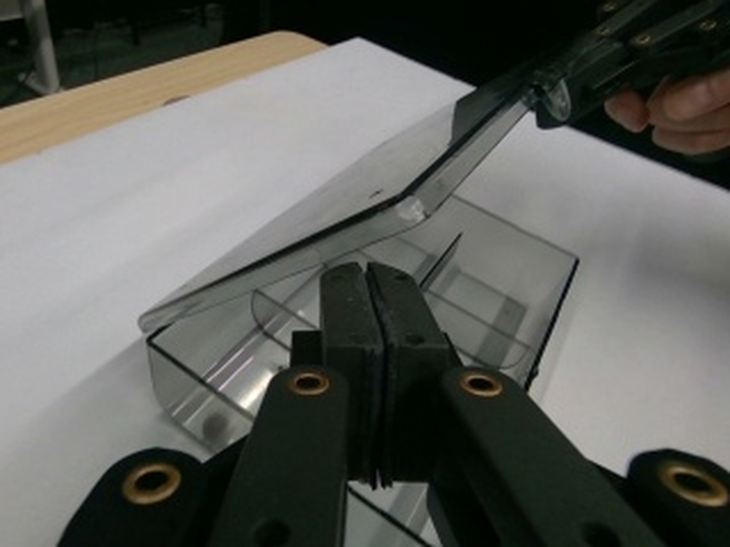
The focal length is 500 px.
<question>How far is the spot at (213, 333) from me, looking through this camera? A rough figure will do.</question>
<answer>22 centimetres</answer>
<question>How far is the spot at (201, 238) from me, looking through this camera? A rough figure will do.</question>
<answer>28 centimetres</answer>
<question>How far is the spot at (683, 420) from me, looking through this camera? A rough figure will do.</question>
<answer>27 centimetres</answer>
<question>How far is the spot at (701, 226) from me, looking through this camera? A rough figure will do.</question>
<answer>43 centimetres</answer>
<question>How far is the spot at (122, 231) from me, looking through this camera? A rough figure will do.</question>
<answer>27 centimetres</answer>
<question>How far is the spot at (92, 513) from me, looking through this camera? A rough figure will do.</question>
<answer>5 centimetres</answer>
